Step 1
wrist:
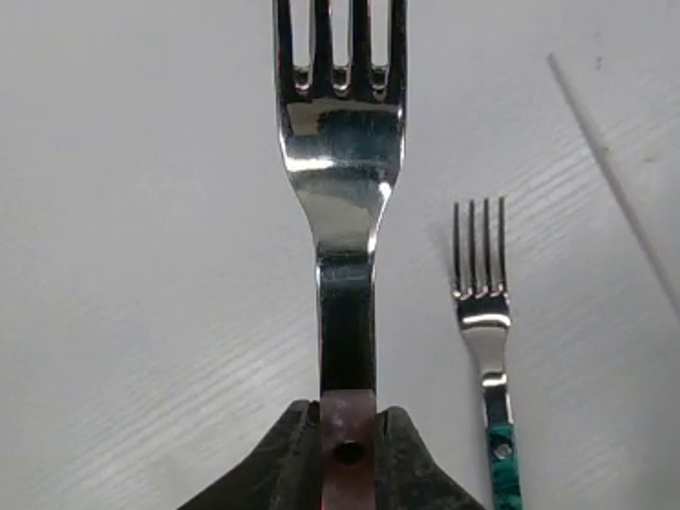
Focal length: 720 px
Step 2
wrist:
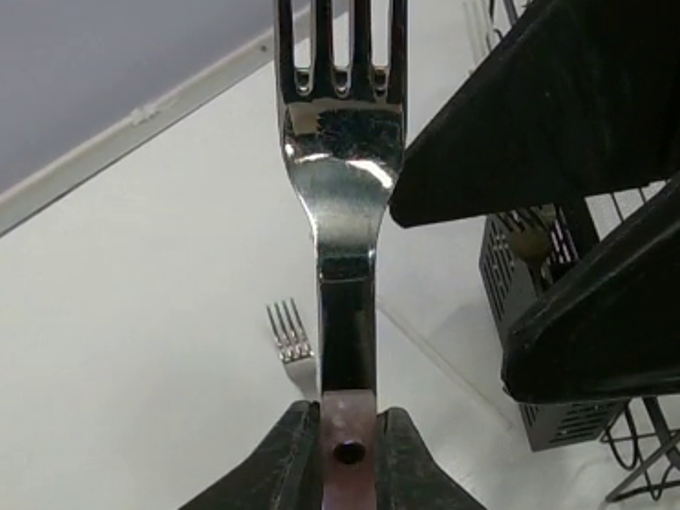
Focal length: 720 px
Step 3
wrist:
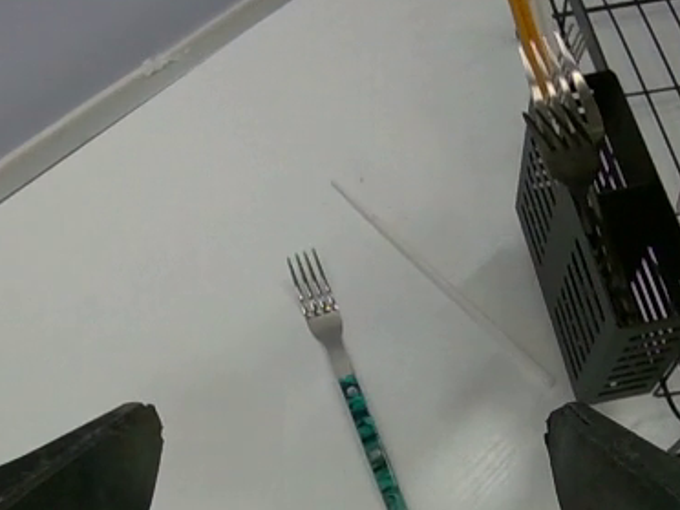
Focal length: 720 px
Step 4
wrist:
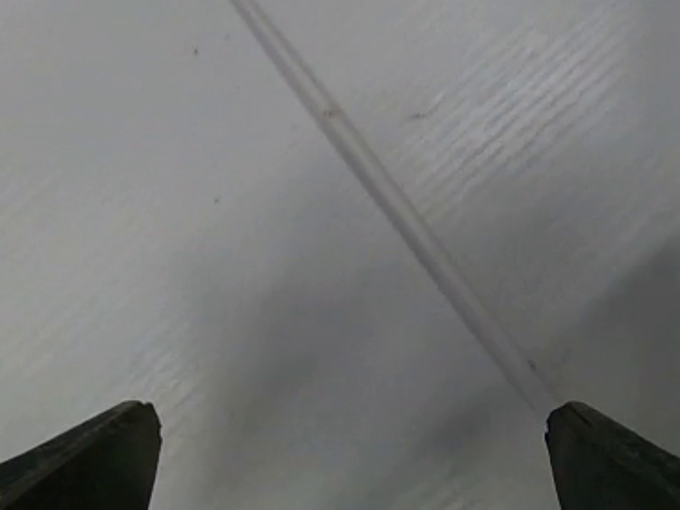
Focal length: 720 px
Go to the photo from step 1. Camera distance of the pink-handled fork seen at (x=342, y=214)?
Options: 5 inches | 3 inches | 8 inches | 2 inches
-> 5 inches
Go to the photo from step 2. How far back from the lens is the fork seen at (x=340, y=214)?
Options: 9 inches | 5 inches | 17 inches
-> 5 inches
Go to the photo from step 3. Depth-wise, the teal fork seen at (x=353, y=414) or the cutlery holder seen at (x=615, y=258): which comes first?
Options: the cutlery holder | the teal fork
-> the cutlery holder
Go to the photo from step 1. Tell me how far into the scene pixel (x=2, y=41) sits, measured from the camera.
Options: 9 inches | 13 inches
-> 13 inches
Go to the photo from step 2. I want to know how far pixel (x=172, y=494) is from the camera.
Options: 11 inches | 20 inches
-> 20 inches
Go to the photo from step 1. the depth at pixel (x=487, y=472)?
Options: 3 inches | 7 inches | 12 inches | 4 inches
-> 12 inches
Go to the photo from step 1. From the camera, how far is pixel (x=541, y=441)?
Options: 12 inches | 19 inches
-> 12 inches
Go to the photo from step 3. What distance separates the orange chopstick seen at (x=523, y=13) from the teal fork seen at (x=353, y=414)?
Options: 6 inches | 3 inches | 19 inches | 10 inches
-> 10 inches
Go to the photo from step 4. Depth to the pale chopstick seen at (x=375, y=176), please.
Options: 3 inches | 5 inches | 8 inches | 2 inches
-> 8 inches
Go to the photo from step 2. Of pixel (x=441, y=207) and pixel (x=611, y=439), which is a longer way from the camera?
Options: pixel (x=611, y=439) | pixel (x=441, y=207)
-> pixel (x=611, y=439)
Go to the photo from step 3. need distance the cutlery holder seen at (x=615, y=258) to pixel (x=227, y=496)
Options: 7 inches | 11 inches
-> 11 inches
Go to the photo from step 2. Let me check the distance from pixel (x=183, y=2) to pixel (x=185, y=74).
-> 3 inches.
